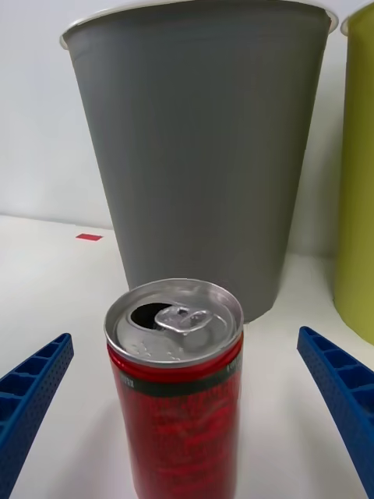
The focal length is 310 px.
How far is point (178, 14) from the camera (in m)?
0.154
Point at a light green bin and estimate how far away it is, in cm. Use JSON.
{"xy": [354, 267], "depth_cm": 24.2}
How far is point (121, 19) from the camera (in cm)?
16.2
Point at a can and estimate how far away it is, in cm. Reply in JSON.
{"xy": [177, 364], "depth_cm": 9.4}
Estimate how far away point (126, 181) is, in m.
0.220
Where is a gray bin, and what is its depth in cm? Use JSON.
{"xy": [196, 139], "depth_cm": 18.8}
